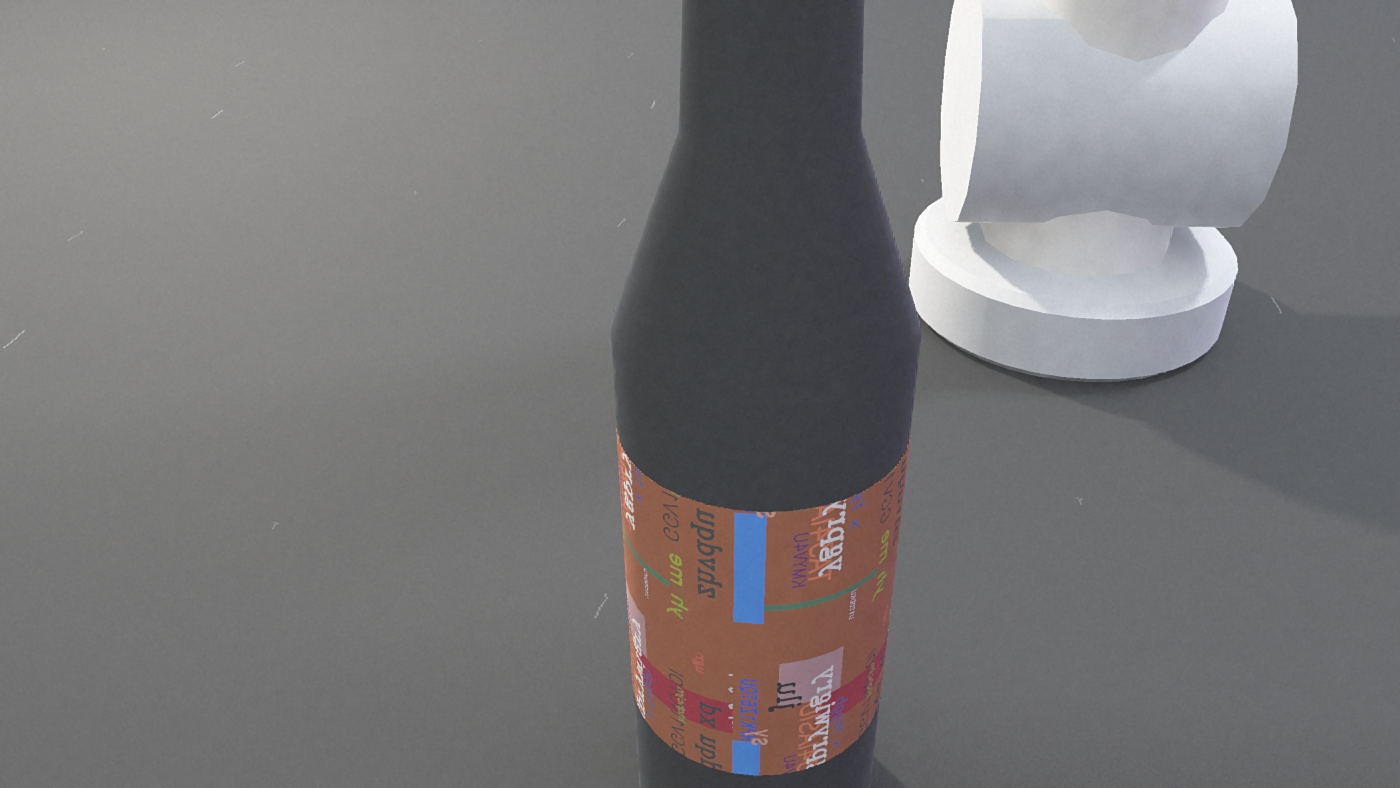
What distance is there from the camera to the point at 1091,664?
32.9cm

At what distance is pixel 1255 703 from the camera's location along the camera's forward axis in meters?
0.317

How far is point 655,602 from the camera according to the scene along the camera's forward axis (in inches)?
9.28

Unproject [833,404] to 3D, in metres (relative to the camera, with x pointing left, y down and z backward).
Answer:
(-0.023, 0.002, -0.198)

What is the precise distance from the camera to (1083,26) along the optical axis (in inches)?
15.82

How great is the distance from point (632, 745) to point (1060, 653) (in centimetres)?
12.8

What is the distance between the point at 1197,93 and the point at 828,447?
276mm

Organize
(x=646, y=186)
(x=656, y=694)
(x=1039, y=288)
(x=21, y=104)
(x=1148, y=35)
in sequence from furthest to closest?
(x=21, y=104) > (x=646, y=186) > (x=1039, y=288) > (x=1148, y=35) > (x=656, y=694)

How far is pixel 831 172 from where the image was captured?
0.621ft

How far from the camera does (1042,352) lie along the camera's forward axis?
446 mm

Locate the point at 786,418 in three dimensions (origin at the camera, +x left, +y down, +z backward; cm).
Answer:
(-1.5, 0.4, -19.8)

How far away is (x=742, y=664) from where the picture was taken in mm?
232

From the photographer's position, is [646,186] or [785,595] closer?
[785,595]

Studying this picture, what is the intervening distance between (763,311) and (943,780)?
0.538ft

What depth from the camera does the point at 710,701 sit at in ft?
0.790

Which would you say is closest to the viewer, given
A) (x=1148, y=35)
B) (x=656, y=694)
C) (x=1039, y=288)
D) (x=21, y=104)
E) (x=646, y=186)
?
(x=656, y=694)

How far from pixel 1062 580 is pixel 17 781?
0.303 metres

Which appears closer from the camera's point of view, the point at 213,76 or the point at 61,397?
the point at 61,397

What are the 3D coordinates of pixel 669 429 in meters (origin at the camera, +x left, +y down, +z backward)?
(0.006, 0.006, -0.206)

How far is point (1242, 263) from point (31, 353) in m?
0.541

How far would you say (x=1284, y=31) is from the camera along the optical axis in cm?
40.0

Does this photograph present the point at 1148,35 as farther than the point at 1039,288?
No

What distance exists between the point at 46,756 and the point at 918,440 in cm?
29.2
